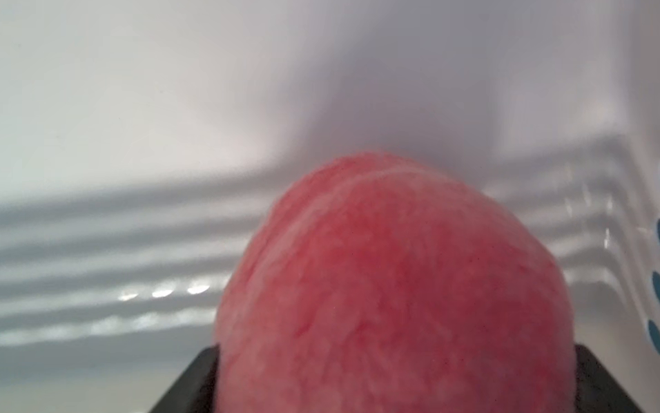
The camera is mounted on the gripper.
The camera is separated from pixel [159, 322] by 16.3 cm.
From where the picture was taken, pixel [415, 33] is about 11.1 cm away.
Measured from the camera, pixel [183, 129] sits behind pixel [471, 293] by 5.1 cm.
Along the camera's viewing axis, pixel [611, 148] is 12.0 cm out.
Pixel [148, 373] appears at a camera distance of 16.9 cm.
Pixel [239, 103] appears at a camera distance of 12.3 cm.
Straight-line distance, pixel [183, 129] to pixel [611, 148]: 11.7 cm.
